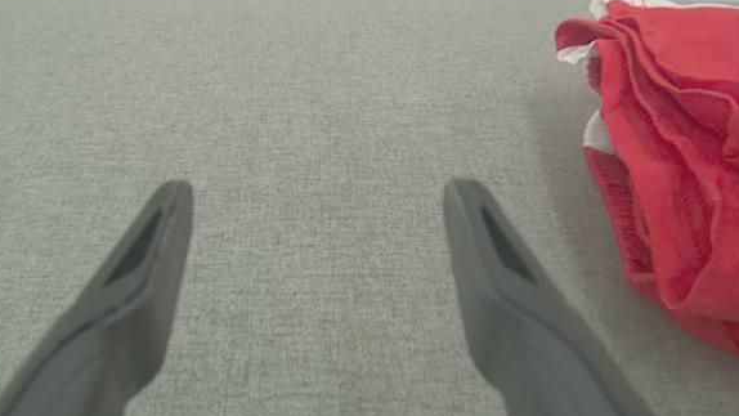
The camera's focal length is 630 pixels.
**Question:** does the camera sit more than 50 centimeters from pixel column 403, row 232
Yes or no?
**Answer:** no

